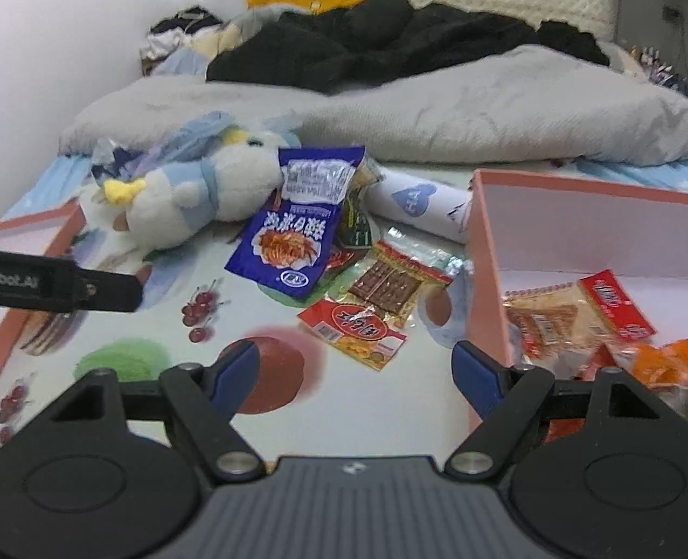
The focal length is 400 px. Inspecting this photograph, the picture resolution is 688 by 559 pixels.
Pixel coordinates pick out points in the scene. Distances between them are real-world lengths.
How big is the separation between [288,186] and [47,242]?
403mm

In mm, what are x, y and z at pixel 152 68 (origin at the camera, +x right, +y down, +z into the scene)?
(-908, -969, 1533)

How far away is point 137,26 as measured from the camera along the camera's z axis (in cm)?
143.0

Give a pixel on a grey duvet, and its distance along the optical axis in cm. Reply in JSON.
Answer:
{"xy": [458, 108], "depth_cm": 57.4}

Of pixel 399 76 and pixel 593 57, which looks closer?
pixel 399 76

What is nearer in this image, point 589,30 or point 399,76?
point 399,76

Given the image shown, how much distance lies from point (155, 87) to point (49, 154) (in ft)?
2.403

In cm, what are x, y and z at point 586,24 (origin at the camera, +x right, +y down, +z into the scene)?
(113.7, -117.8, 133.8)

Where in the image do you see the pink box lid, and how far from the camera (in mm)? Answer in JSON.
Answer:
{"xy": [20, 228], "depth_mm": 523}

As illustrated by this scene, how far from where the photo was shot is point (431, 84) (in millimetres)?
626

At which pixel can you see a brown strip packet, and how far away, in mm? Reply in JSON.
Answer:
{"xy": [388, 283], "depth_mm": 403}

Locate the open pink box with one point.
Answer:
[485,264]

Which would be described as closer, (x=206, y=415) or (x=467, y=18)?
(x=206, y=415)

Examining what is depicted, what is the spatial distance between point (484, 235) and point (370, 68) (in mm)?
516

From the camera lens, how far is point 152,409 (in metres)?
0.083

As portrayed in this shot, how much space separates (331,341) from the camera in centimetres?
35.7

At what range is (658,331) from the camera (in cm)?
32.0

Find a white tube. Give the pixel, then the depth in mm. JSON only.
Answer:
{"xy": [415, 202], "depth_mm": 437}

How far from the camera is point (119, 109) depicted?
71.9 centimetres

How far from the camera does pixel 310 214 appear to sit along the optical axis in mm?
431

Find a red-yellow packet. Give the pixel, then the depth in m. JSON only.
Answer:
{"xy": [355, 331], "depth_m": 0.364}

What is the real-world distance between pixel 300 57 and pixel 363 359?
61.0 centimetres

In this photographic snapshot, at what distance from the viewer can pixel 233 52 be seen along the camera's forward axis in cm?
74.0
